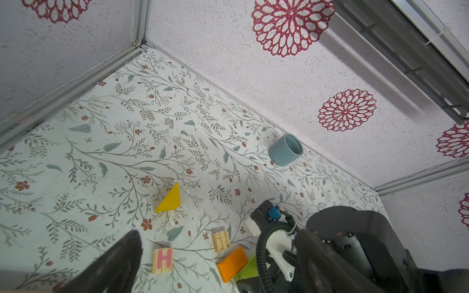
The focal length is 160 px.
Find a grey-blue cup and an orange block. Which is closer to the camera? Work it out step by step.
Grey-blue cup: pixel (285, 151), depth: about 47.8 cm
Orange block: pixel (232, 265), depth: about 29.8 cm
Comparison: 29.8 < 47.8
Closer to the camera: orange block
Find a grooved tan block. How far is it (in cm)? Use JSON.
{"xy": [220, 237], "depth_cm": 31.4}
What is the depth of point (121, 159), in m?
0.317
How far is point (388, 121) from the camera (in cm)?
58.7
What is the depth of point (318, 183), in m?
0.579
